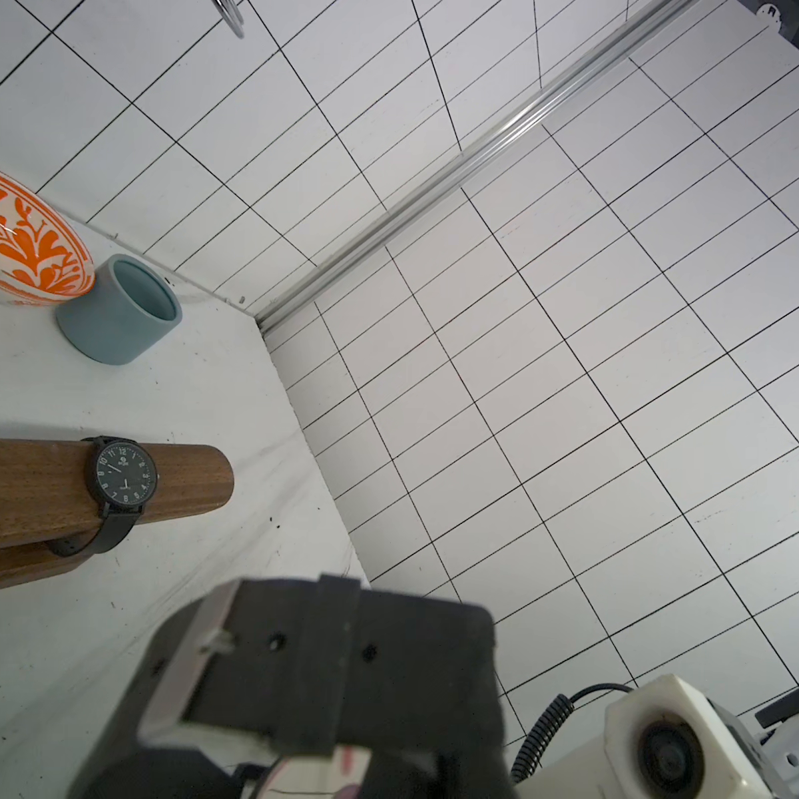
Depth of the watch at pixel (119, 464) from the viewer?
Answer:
Around 0.275 m.
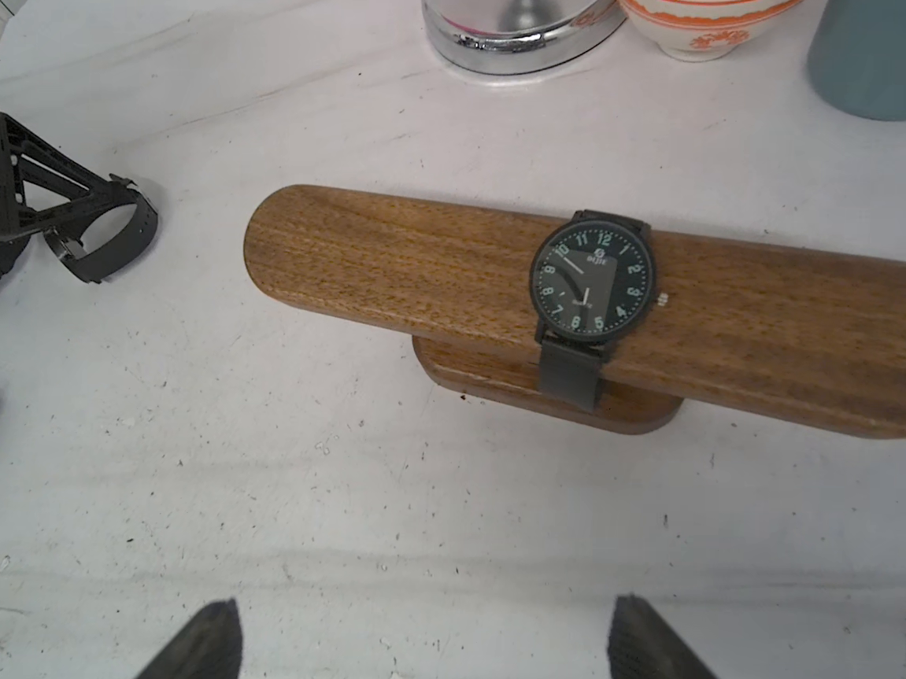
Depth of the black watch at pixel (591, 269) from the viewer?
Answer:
Around 0.199 m.
